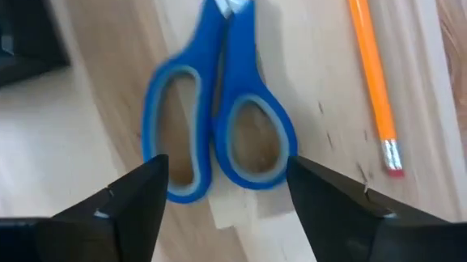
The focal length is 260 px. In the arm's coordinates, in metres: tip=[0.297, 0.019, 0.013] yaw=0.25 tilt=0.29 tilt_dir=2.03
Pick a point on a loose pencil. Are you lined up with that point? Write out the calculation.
Loose pencil: at (370, 67)
Spot straight below the gripper: (233, 158)
Gap right in the picture ≈ 0.066 m
Gap up in the picture ≈ 0.045 m
Picture right, in the arm's axes = (cos(yaw), sin(yaw)) = (cos(0.25), sin(0.25)) = (0.969, 0.247)
Picture up, in the arm's axes = (-sin(yaw), cos(yaw)) = (-0.247, 0.969)
Move = gap right × picture right + gap up × picture up = 0.066 × (0.969, 0.247) + 0.045 × (-0.247, 0.969) = (0.053, 0.060) m
New position = tip + move = (0.297, 0.019) + (0.053, 0.060) = (0.350, 0.079) m
Distance to move = √(0.053² + 0.060²) = 0.080 m
Lined up (within 0.02 m)? 0.080 ≥ 0.02, so no
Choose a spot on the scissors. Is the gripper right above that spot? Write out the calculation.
Scissors: at (216, 120)
Spot straight below the gripper: (233, 158)
Gap right in the picture ≈ -0.008 m
Gap up in the picture ≈ 0.018 m
Picture right, in the arm's axes = (cos(yaw), sin(yaw)) = (cos(0.25), sin(0.25)) = (0.969, 0.247)
Picture up, in the arm's axes = (-sin(yaw), cos(yaw)) = (-0.247, 0.969)
Move = gap right × picture right + gap up × picture up = -0.008 × (0.969, 0.247) + 0.018 × (-0.247, 0.969) = (-0.012, 0.015) m
New position = tip + move = (0.297, 0.019) + (-0.012, 0.015) = (0.285, 0.034) m
Distance to move = √((-0.012)² + 0.015²) = 0.019 m
Lined up (within 0.02 m)? 0.019 < 0.02, so yes
